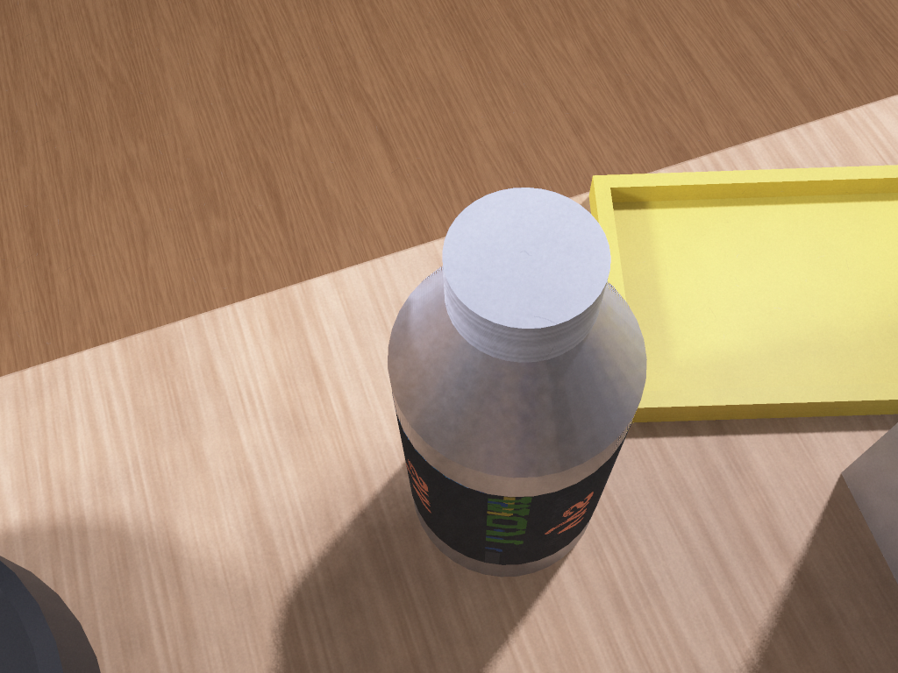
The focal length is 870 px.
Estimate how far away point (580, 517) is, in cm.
22.4
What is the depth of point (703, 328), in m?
0.289
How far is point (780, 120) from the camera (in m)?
1.332
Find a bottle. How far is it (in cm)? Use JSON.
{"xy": [515, 382], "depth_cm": 16.5}
